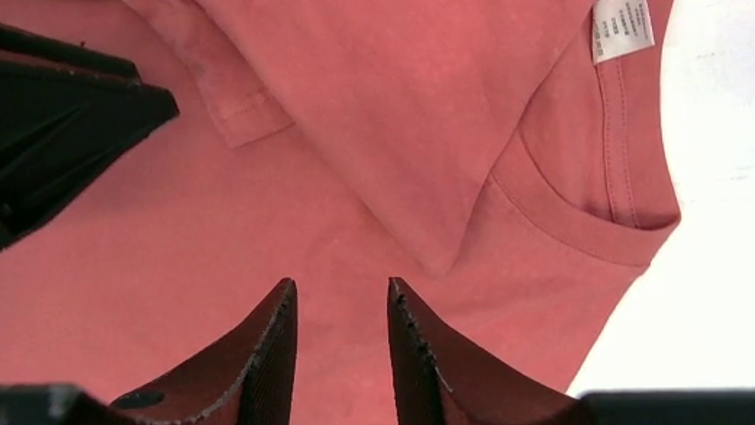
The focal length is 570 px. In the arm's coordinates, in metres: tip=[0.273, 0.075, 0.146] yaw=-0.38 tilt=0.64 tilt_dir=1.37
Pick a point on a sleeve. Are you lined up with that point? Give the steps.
Sleeve: at (352, 42)
Where the gripper would land if it went straight down: (379, 188)
Offset right in the picture ≈ -0.015 m
Offset up in the picture ≈ 0.064 m
Picture right, in the arm's axes = (cos(yaw), sin(yaw)) = (cos(-0.38), sin(-0.38)) = (0.929, -0.371)
Picture up, in the arm's axes = (-sin(yaw), cos(yaw)) = (0.371, 0.929)
Move = offset right × picture right + offset up × picture up = -0.015 × (0.929, -0.371) + 0.064 × (0.371, 0.929) = (0.010, 0.065) m
Target = tip + move = (0.273, 0.075) + (0.010, 0.065) = (0.283, 0.140) m
Distance to move = √(0.010² + 0.065²) = 0.066 m
Lined up (within 0.02 m)? 0.066 ≥ 0.02, so no
